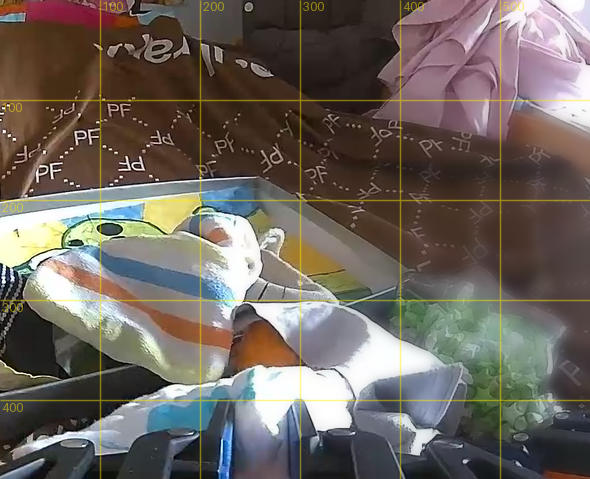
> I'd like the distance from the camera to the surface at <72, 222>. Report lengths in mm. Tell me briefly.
Estimated at 444 mm.
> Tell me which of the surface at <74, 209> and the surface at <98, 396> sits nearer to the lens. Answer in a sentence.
The surface at <98, 396> is in front.
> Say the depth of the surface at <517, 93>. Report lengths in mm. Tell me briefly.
Estimated at 687 mm.
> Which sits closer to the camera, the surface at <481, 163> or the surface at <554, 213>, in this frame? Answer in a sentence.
The surface at <554, 213> is closer.
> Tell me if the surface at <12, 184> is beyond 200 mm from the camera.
yes
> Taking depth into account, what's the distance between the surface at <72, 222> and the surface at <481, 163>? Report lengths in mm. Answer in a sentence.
The distance is about 489 mm.
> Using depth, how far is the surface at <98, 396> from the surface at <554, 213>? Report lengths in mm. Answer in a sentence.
I'd say 496 mm.
